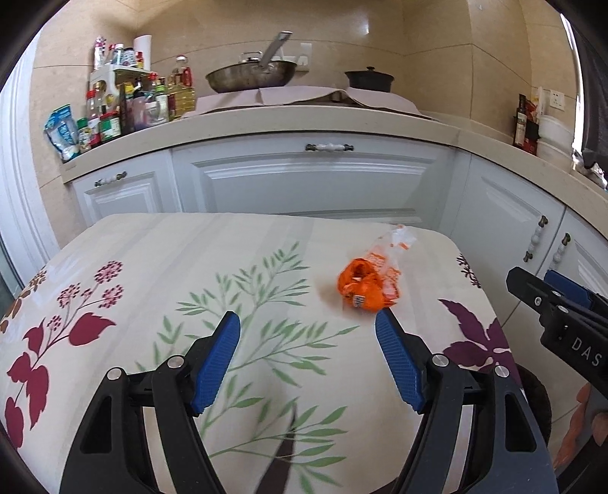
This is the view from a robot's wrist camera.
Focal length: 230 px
Length of the straight line joining the spot at [175, 176] and the spot at [141, 329]?
A: 1721 mm
B: 881 mm
C: 451 mm
D: 3359 mm
C

what is distance of the spot at [203, 238] to the camera
A: 318 mm
B: 660 mm
A

How far back from the lens is the spot at [175, 176]?
A: 498 mm
B: 304 mm
A

From where the camera is, is the spot at [201, 118] the more distant one compared to the spot at [365, 371]?
A: No
B: Yes
B

Measure how far the spot at [201, 118] and the spot at [365, 371] are from each other.
A: 547 mm
B: 772 mm
A

The spot at [464, 302] — depth?
A: 211 mm
B: 100 mm
C: 69 mm
D: 145 mm
A

Using depth, how far is the spot at [124, 196] from the spot at [203, 238]?
A: 404 mm
B: 697 mm
A

79 mm — is the spot at [141, 329] closer than that to the camera?
A: No
B: Yes
A

